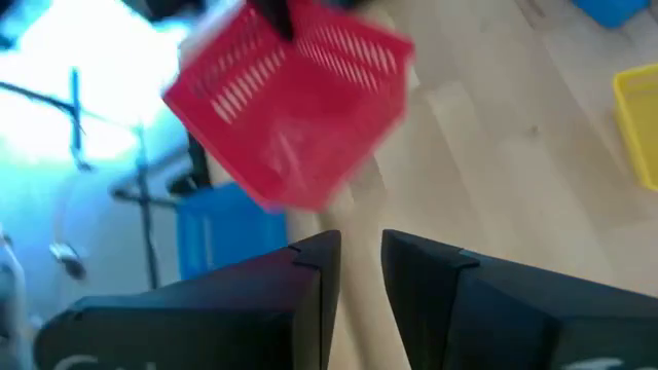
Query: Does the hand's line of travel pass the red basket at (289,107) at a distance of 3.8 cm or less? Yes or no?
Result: No
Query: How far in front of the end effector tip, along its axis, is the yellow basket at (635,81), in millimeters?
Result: 234 mm
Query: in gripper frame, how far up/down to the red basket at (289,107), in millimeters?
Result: 25 mm up
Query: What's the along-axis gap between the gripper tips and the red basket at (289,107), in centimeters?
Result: 17.4 cm
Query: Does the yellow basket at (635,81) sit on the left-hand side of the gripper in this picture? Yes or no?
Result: No
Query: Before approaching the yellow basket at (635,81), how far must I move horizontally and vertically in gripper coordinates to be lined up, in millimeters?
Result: 279 mm right and 43 mm up
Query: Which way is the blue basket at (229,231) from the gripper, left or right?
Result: Left
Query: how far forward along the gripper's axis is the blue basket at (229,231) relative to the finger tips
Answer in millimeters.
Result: 348 mm
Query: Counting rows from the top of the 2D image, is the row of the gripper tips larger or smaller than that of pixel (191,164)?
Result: Larger
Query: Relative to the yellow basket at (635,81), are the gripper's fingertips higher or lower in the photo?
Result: Lower
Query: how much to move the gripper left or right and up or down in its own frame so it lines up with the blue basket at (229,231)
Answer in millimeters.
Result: 164 mm left and 176 mm down
